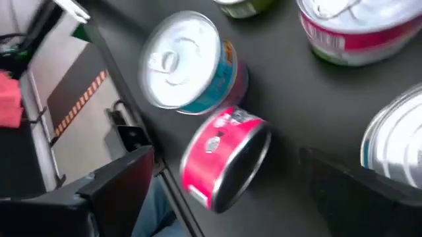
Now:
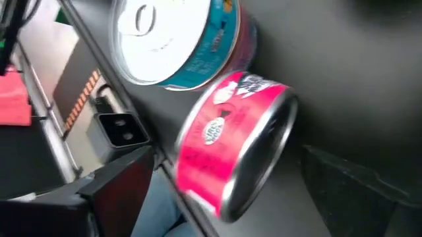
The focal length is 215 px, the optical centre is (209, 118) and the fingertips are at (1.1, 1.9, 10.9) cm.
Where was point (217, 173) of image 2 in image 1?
[211, 173]
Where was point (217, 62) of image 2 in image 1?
[219, 98]
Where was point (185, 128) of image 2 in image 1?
[193, 141]
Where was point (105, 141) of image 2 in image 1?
[121, 147]
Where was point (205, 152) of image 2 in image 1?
[205, 158]
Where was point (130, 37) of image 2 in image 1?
[158, 73]
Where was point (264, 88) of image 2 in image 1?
[246, 121]
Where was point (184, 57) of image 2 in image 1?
[197, 94]
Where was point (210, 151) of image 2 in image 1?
[208, 158]
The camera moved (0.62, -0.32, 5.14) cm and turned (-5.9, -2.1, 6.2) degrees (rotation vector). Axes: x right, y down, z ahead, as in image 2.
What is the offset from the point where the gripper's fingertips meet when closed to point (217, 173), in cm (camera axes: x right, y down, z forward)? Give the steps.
Same point in image 1: (211, 173)
Lens distortion: small
Without the rotation = (211, 173) rotated by (5.9, 2.1, -6.2) degrees = (223, 149)
Shift in y = 149 − 173 = -24 px
Pixels from centre = 149 − 118 = 31 px
Depth = (focal length × move down − pixels from centre × move ahead) ÷ shift = (215 × (-0.32) − 31 × 5.14) ÷ (-24) = (-68.8 − 159.34) ÷ (-24) = -228.14 ÷ (-24) = 9.5 cm
Right of the camera = (x − centre x) × depth ÷ focal length = (217 − 209) × 9.5 ÷ 215 = 0.4 cm
Down from the camera = (y − centre y) × depth ÷ focal length = (173 − 118) × 9.5 ÷ 215 = 2.4 cm
Offset = (right, down, depth) − fingertips = (0.4, 2.4, 9.5) − (1.1, 1.9, 10.9) = (-0.7, 0.5, -1.4) cm
Between the fingers? yes
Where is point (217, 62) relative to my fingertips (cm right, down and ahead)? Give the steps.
Same point in image 1: (219, 98)
Lens distortion: small
Without the rotation = (219, 98) rotated by (5.9, 2.1, -6.2) degrees = (224, 74)
Shift in y = 74 − 62 = 12 px
Pixels from centre = 74 − 118 = -44 px
Depth = (focal length × move down − pixels from centre × move ahead) ÷ shift = (215 × (-0.32) − (-44) × 5.14) ÷ 12 = (-68.8 − (-226.16)) ÷ 12 = 157.36 ÷ 12 = 13.1 cm
Right of the camera = (x − centre x) × depth ÷ focal length = (217 − 209) × 13.1 ÷ 215 = 0.5 cm
Down from the camera = (y − centre y) × depth ÷ focal length = (62 − 118) × 13.1 ÷ 215 = -3.4 cm
Offset = (right, down, depth) − fingertips = (0.5, -3.4, 13.1) − (1.1, 1.9, 10.9) = (-0.6, -5.3, 2.2) cm
Between the fingers? no
